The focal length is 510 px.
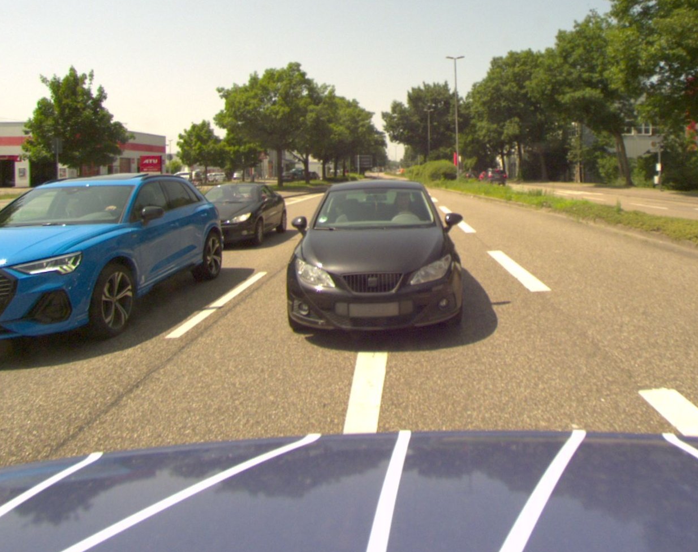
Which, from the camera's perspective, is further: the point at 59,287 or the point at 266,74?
the point at 266,74

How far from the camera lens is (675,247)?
9.00 metres

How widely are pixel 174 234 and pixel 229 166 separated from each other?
66.5m

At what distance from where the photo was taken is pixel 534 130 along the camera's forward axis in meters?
57.7

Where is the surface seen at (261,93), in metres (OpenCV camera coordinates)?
(-6.79, -14.16, 39.16)

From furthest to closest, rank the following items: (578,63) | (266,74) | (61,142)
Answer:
(266,74) > (578,63) > (61,142)

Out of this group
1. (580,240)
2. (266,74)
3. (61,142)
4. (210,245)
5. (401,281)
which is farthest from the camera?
(266,74)

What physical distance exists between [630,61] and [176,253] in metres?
25.7

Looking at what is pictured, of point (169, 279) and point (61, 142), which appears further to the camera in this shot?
point (61, 142)

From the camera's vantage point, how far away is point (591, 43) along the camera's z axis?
115 feet

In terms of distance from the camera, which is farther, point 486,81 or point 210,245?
point 486,81

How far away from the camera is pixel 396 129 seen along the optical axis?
235ft

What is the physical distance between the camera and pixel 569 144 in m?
56.8

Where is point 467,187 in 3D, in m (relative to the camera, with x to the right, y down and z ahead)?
(7.65, -5.67, 32.00)

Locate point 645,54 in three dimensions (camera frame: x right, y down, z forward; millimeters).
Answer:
(14261, -10422, 21814)

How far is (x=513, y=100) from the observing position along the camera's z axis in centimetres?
5464

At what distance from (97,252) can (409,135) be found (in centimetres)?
7073

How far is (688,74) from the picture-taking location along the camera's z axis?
2216 cm

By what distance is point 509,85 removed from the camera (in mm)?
53914

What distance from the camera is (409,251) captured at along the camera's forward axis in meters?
5.03

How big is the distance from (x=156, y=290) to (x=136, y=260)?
550mm

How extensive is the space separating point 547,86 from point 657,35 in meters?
14.9

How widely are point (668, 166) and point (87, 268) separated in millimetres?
43642
